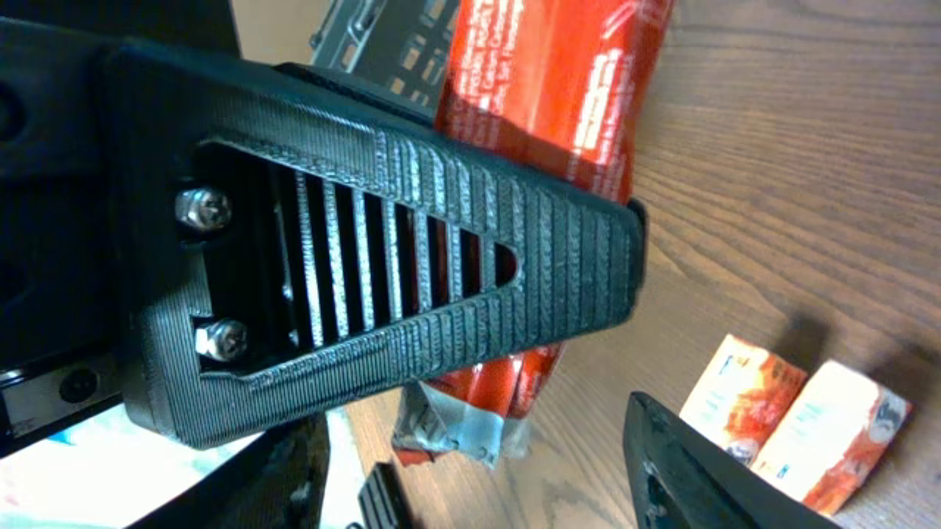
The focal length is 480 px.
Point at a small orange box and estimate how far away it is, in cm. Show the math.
Position in the image: (825, 447)
Edges: (790, 410), (873, 465)
Size in pixels = sqrt((873 - 790)^2 + (465 - 410)^2) = 100 px
Actual size ≈ 4.6 cm
Distance = focal length * actual size / size in pixels = 480 * 4.6 / 100 = 22.1 cm
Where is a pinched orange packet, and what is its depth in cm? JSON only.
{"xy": [750, 382], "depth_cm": 26.1}
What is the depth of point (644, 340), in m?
0.385
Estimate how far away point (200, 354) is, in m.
0.075
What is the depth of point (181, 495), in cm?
5.9
